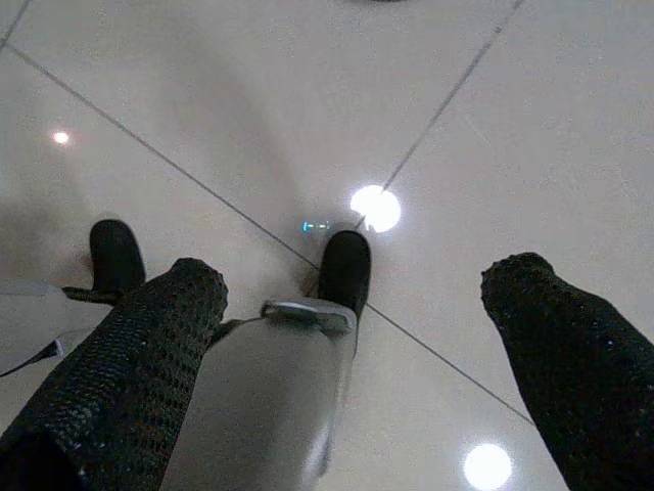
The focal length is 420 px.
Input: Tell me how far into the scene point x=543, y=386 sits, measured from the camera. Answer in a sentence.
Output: The camera is 3.0 in from point x=543, y=386.
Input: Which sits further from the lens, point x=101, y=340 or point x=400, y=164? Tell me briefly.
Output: Farther: point x=400, y=164
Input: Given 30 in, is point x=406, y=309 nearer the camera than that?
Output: yes
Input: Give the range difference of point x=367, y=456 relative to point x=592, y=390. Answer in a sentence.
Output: My estimate is 20.6 in.
